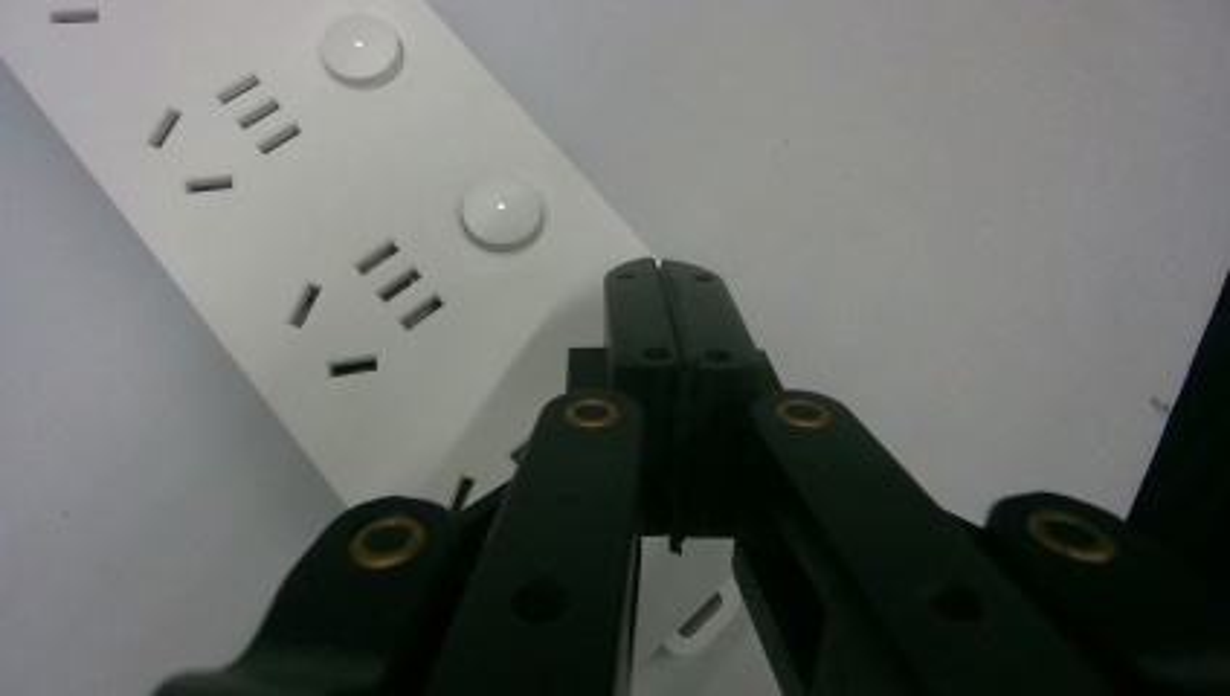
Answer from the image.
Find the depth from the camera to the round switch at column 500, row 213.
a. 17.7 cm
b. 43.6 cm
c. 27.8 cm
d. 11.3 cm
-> d. 11.3 cm
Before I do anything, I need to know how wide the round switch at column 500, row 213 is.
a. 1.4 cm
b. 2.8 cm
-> a. 1.4 cm
